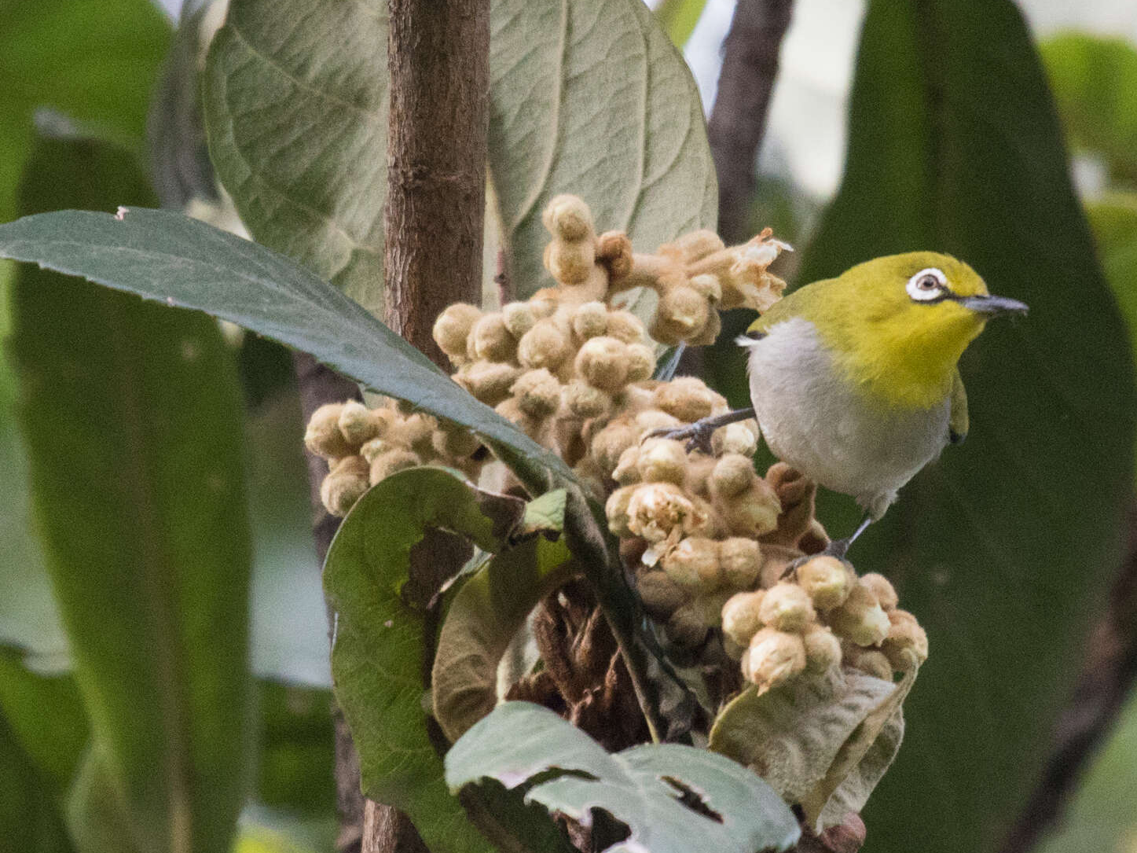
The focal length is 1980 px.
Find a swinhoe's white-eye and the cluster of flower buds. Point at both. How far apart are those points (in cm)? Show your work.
Swinhoe's white-eye: at (864, 376), depth ≈ 35.7 cm
Cluster of flower buds: at (643, 477), depth ≈ 28.2 cm
Offset across the image ≈ 4.3 cm
Depth offset = 35.7 - 28.2 = 7.5 cm
Straight-line distance = sqrt(offset across the image^2 + depth offset^2) = sqrt(4.3^2 + 7.5^2) = 8.6 cm
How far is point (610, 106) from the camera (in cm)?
37.2
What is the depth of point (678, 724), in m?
0.282
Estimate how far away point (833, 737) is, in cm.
27.7
